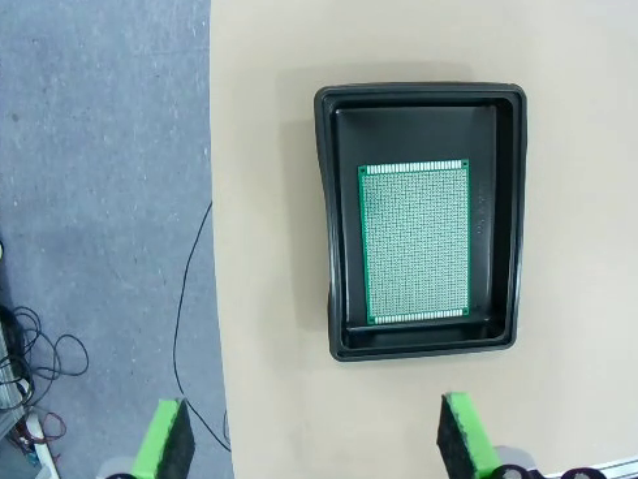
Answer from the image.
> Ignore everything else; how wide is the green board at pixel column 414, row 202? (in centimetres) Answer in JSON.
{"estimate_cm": 7.8}
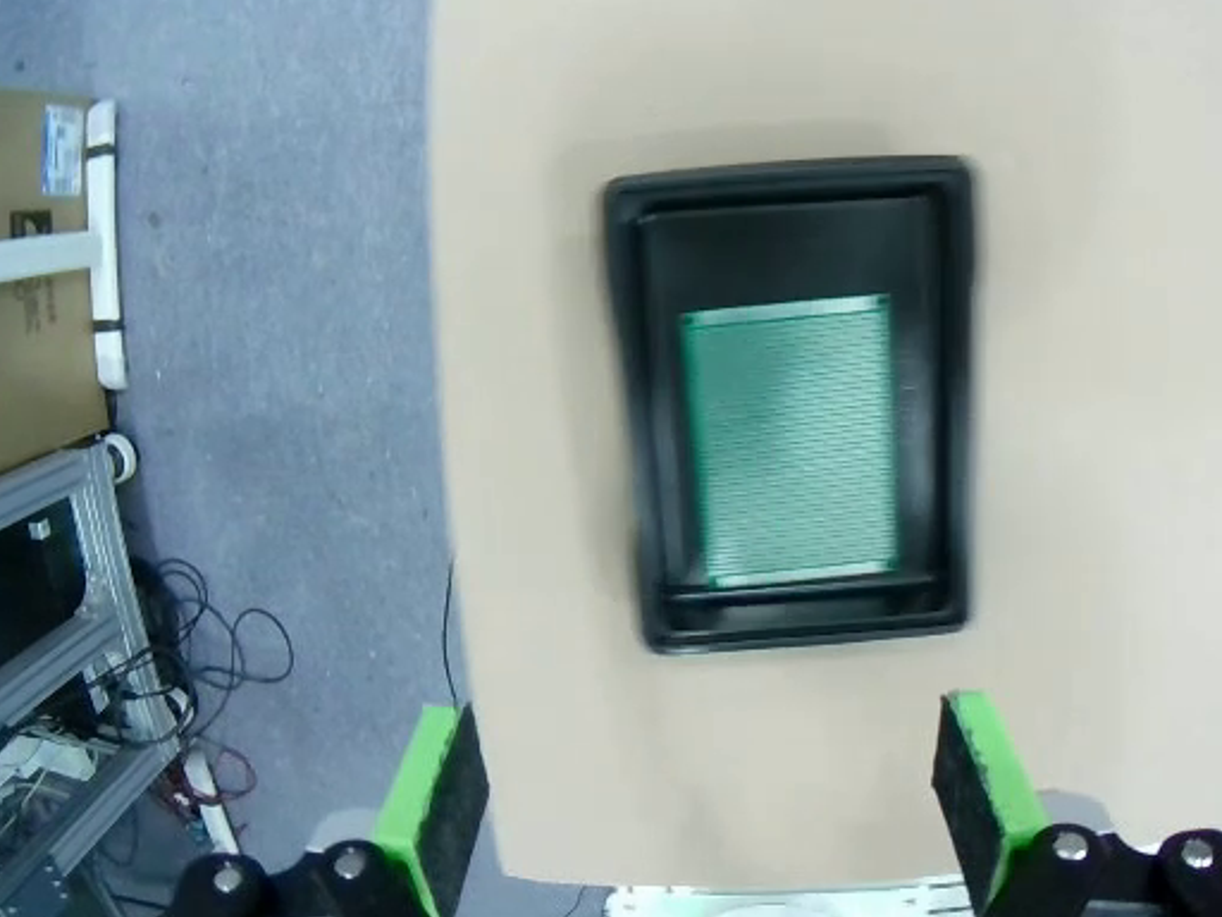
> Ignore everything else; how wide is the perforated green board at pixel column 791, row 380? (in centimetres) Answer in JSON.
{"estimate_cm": 8.3}
